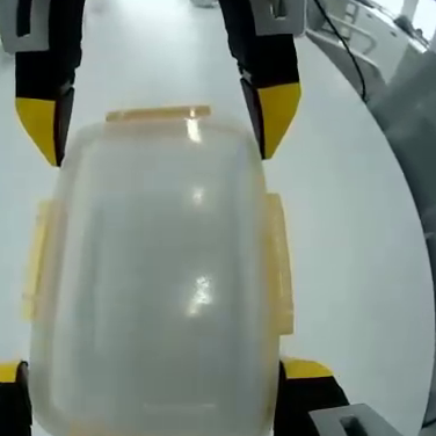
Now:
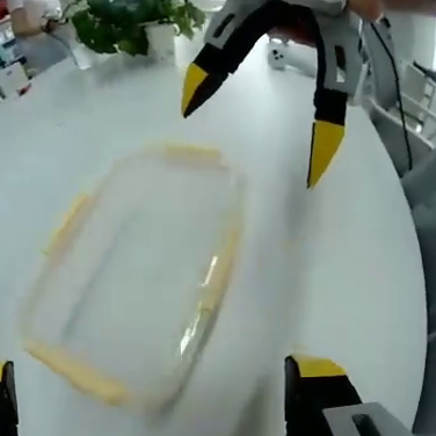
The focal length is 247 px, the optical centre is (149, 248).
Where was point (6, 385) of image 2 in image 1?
on the gripper
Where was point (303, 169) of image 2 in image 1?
hidden
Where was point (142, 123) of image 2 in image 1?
hidden
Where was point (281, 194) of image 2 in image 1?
hidden
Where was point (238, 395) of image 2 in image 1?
hidden
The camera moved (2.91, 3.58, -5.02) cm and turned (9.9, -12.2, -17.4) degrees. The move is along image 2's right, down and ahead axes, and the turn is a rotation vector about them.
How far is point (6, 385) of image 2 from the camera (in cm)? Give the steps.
Same point in image 1: it moves with the camera, so can't triangulate
Estimated depth: about 7.3 cm
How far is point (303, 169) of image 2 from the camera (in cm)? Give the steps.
Same point in image 1: hidden, so can't triangulate
Estimated depth: about 24.3 cm
